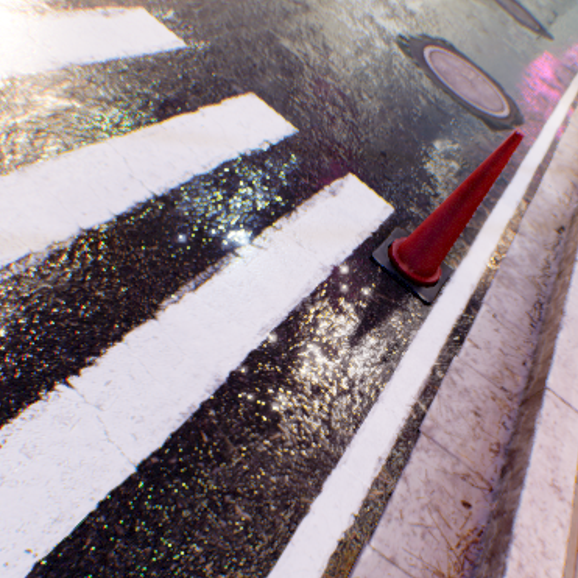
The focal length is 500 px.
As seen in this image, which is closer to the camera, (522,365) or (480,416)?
(480,416)

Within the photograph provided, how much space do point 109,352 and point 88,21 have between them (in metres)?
1.99

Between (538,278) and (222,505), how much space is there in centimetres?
260

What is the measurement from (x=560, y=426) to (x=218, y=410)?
4.75 feet

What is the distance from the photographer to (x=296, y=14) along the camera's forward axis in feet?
13.8

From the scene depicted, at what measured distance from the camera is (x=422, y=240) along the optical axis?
2.46 meters

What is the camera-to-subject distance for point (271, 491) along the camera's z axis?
1.55 metres

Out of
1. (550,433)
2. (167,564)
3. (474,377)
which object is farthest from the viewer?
(474,377)

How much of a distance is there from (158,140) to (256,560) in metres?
1.87

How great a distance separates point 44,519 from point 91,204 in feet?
3.88

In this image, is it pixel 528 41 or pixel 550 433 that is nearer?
pixel 550 433

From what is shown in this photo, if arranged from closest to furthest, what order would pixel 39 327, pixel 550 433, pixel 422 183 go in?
1. pixel 39 327
2. pixel 550 433
3. pixel 422 183

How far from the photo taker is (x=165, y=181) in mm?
2329

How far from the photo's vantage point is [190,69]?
301cm

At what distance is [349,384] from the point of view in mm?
1966

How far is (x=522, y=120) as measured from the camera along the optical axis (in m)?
5.15

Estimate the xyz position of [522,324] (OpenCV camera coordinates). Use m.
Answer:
(1.35, 0.21, 2.71)

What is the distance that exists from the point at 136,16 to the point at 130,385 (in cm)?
235

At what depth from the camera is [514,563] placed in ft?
4.73

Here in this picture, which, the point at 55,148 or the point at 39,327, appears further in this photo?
the point at 55,148

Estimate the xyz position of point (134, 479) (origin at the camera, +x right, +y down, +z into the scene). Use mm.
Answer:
(-431, 549, 1445)

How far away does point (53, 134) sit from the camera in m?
2.25

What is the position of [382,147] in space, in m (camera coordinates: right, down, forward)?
(0.65, -0.92, 3.41)
